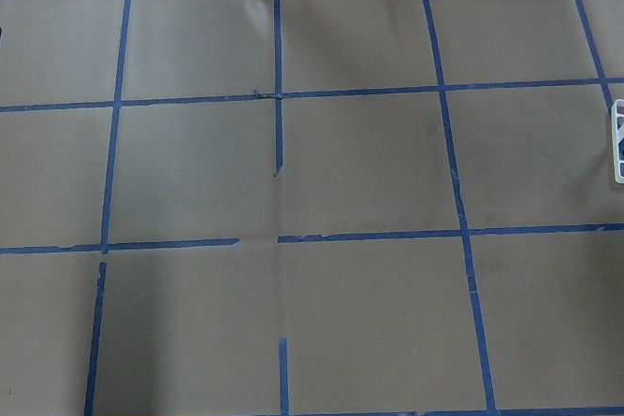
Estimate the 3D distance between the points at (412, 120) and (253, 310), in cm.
36.7
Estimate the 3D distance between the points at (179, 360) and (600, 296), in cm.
54.0
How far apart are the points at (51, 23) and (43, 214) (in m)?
0.357
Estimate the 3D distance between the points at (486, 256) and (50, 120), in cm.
66.3
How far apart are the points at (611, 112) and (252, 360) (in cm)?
62.3
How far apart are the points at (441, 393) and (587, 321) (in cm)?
20.8
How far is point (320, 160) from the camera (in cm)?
93.8
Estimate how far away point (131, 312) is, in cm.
85.4
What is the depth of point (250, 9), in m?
1.054
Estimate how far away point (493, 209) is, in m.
0.885
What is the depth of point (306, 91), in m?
0.984
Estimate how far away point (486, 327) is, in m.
0.822
